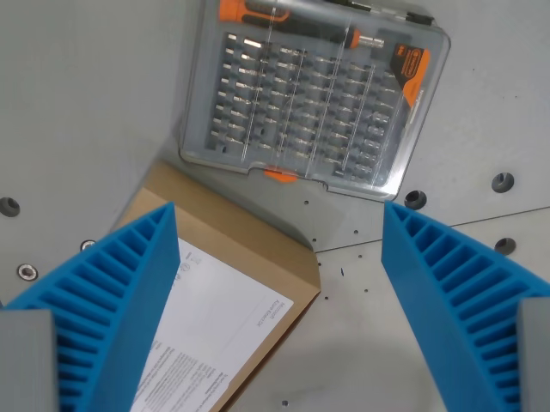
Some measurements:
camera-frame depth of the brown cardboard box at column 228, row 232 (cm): 38.0
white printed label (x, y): column 215, row 335
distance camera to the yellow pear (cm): not in frame
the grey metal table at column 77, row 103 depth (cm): 39.3
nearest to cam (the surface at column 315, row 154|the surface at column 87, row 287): surface at column 87, row 287
